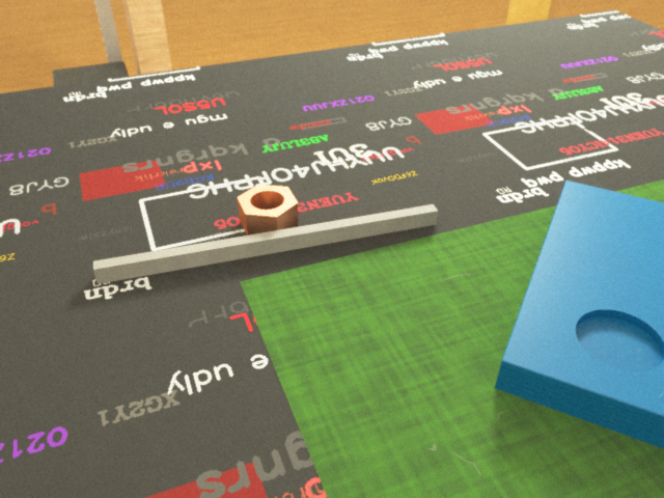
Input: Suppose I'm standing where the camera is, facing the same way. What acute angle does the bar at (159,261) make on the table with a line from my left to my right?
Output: 16°
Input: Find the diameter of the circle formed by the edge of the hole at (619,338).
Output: 4.6 cm
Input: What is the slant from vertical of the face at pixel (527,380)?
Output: 0°
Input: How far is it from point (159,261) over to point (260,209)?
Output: 9.1 cm
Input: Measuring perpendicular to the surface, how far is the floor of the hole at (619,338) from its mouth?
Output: 0.6 cm
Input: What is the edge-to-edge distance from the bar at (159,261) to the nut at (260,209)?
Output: 0.5 cm
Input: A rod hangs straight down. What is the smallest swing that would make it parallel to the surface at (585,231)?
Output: 90°
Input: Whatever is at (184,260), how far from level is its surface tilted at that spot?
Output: 90°
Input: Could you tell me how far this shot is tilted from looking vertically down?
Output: 52°
